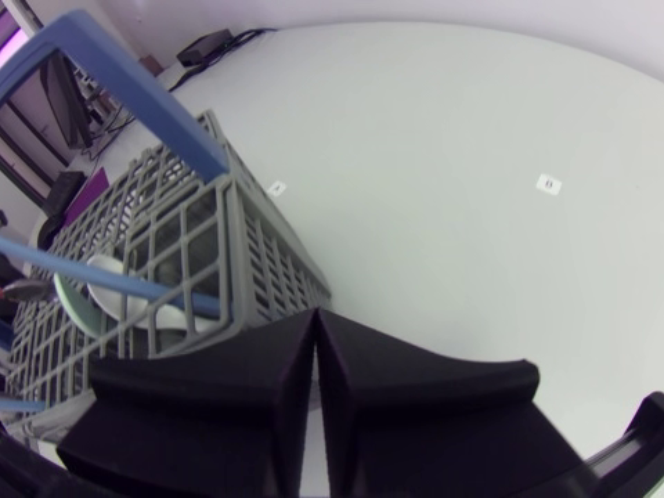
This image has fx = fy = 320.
camera-to-spot at [472, 35] distance: 32.5 centimetres
camera depth of the spot at [534, 435]: 3.5 centimetres
the spot at [141, 29] observed depth: 126.5 centimetres
viewer distance to the spot at [371, 242]: 21.9 centimetres
distance camera to the spot at [245, 79]: 50.5 centimetres
depth to the spot at [450, 245]: 19.5 centimetres
d(the spot at [534, 435], the spot at [472, 35]): 46.0 centimetres
